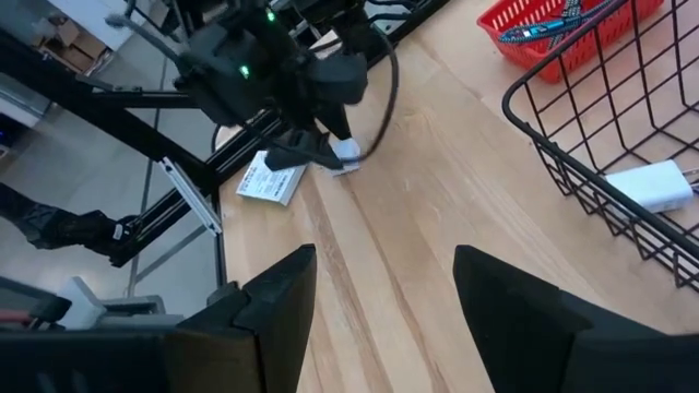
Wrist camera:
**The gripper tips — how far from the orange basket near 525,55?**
14.1 in

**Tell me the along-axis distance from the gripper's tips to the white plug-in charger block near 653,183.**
6.0 in

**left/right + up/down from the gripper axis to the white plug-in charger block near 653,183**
right 8.4 in; down 1.0 in

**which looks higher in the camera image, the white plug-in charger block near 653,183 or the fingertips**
the white plug-in charger block near 653,183

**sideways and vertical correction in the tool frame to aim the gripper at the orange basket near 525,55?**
right 6.8 in; up 2.7 in

